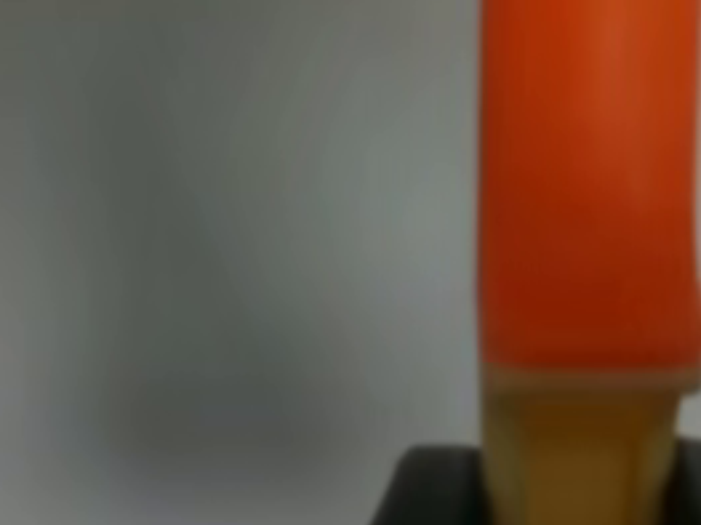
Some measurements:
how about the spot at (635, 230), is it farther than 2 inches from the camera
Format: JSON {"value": true}
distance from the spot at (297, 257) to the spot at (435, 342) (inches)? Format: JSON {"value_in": 0.9}
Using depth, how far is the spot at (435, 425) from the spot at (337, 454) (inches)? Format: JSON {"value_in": 0.6}
